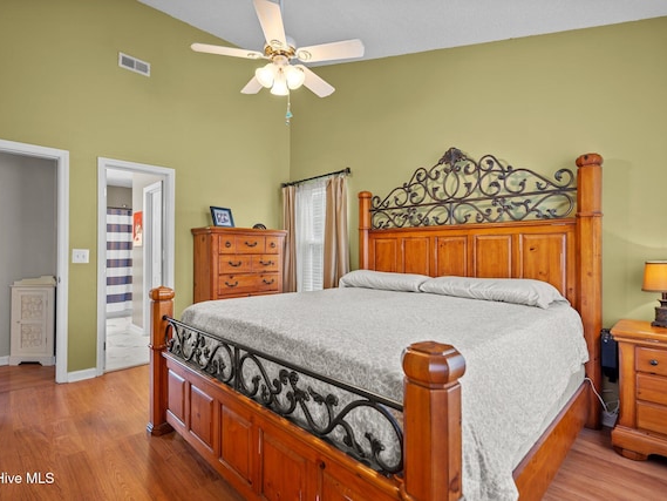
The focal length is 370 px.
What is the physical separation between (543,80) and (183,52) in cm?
362

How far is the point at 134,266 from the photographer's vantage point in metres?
5.99

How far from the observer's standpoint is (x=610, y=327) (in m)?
2.65

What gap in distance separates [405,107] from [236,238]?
89.5 inches

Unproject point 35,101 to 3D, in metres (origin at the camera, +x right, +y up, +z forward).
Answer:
(-2.58, 1.29, 3.10)

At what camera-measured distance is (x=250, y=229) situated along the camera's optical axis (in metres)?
4.12

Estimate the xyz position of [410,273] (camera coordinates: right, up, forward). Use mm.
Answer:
(727, -222, 3507)

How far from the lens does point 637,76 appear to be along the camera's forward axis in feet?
8.46

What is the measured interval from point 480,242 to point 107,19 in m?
4.06

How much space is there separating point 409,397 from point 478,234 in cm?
248

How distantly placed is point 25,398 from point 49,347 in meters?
1.04

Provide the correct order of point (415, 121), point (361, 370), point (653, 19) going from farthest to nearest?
point (415, 121), point (653, 19), point (361, 370)

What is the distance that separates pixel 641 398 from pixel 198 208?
13.6 feet

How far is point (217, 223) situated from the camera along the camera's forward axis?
167 inches

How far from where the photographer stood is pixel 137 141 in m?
3.73

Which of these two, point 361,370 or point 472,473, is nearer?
point 472,473

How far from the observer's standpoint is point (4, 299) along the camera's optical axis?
376 cm

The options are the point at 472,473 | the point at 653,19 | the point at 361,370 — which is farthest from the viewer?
the point at 653,19

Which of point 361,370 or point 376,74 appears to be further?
point 376,74

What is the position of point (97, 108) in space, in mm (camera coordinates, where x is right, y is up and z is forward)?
(-2258, 1357, 3450)

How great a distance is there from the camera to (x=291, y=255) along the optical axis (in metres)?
4.86

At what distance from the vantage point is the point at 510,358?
4.73 feet

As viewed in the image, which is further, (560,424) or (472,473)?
(560,424)
